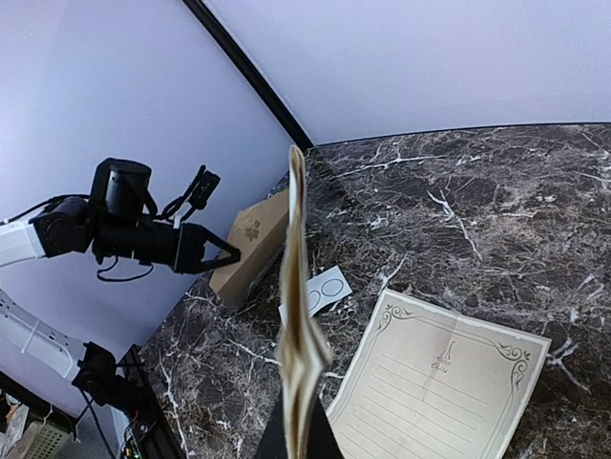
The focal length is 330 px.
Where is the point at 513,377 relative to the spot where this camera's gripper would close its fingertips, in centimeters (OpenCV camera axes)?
(17.1, 6.4, 10.9)

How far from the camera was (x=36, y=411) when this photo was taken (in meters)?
0.534

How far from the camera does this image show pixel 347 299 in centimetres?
43.0

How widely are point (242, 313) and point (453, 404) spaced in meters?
0.388

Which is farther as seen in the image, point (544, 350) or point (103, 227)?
point (103, 227)

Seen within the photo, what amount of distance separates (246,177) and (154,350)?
492 millimetres

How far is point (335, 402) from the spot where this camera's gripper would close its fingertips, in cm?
27.0

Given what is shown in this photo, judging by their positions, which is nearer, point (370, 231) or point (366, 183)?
point (370, 231)

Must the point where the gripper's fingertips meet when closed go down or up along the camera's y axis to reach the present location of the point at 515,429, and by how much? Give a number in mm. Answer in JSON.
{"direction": "down", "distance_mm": 102}

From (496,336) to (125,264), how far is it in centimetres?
72.9

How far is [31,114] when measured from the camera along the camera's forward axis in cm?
51.7

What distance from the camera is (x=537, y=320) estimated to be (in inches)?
9.78

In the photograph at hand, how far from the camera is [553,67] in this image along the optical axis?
0.348m

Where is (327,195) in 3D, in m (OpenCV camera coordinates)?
(0.063, -0.070, 0.656)

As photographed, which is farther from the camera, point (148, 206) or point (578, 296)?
point (148, 206)

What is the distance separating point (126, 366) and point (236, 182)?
522 mm

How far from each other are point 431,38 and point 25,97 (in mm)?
825

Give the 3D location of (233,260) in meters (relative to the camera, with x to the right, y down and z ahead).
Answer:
(-0.093, 0.044, 0.473)

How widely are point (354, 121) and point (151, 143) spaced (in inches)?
19.17

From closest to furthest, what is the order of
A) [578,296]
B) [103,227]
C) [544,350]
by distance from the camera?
[544,350] → [578,296] → [103,227]

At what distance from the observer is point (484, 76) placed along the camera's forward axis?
44.9cm

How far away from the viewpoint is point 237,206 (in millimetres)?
848

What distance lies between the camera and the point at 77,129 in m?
0.590

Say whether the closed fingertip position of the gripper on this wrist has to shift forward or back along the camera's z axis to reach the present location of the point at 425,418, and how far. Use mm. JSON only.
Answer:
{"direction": "forward", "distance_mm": 156}

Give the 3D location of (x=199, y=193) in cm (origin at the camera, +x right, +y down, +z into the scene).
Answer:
(-13.5, -5.1, 43.7)

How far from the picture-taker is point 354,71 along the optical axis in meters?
0.628

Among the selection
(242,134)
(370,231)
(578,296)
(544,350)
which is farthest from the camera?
(242,134)
